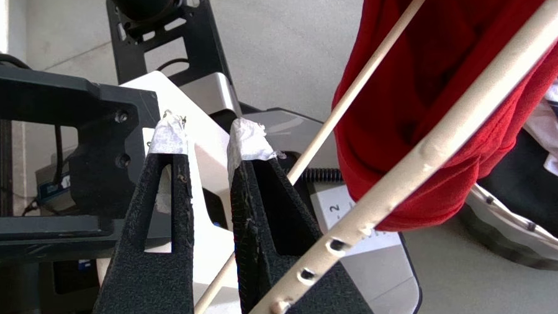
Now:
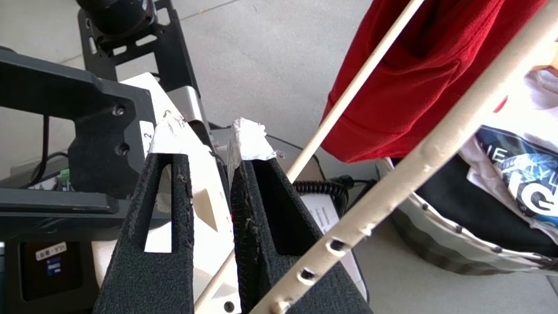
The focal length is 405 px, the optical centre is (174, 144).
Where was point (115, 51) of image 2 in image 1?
[144, 37]
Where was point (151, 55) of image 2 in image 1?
[180, 40]
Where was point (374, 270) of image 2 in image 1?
[431, 261]
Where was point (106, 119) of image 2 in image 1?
[108, 126]
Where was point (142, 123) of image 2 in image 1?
[144, 130]
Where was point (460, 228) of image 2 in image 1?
[532, 224]
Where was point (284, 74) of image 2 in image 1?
[332, 48]
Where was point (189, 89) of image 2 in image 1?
[219, 75]
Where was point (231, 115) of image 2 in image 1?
[274, 94]
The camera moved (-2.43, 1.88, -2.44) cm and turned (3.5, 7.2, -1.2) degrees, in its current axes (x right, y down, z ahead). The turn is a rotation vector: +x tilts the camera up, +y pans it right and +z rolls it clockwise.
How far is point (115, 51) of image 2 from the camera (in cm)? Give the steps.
Match in image 1: (144, 37)
Lens distortion: small
With the camera's turn undone = (144, 37) rotated by (-3.5, -7.2, 1.2) degrees = (95, 60)
Disparity in x = 95 − 115 = -20 px
Pixels from centre = 95 − 174 = -79 px
Depth = (focal length × move right − pixels from centre × move ahead) ÷ disparity = (405 × (-2.43) − (-79) × (-2.44)) ÷ (-20) = (-984.15 − 192.76) ÷ (-20) = -1176.91 ÷ (-20) = 58.8 cm
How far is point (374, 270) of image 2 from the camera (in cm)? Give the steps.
Match in image 1: (431, 261)
Lens distortion: small
With the camera's turn undone = (431, 261) rotated by (-3.5, -7.2, 1.2) degrees = (366, 284)
Disparity in y = 284 − 270 = 14 px
Pixels from centre = 284 − 144 = 140 px
Depth = (focal length × move down − pixels from centre × move ahead) ÷ disparity = (405 × 1.88 − 140 × (-2.44)) ÷ 14 = (761.4 − (-341.6)) ÷ 14 = 1103 ÷ 14 = 78.8 cm
